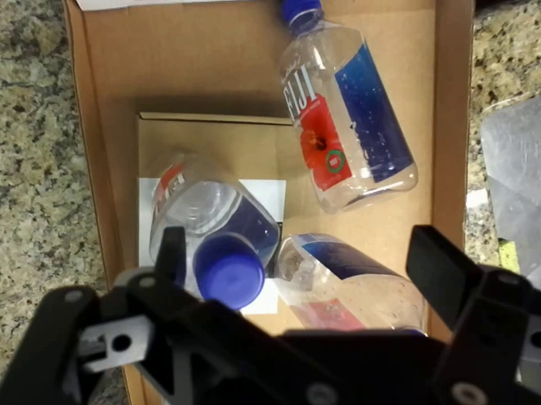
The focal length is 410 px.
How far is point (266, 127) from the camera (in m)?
0.349
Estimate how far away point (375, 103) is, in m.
0.293
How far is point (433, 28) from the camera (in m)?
0.377
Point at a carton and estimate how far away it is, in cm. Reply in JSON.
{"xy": [176, 59], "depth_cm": 35.0}
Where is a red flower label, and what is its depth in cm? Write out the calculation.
Location: (322, 147)
Opposite edges: (306, 105), (334, 184)
Apparent size = √((334 − 306)² + (184 − 105)²) = 84 px
Actual size ≈ 6.2 cm
Depth = focal length × actual size / apparent size = 410 × 6.2 / 84 = 30.3 cm
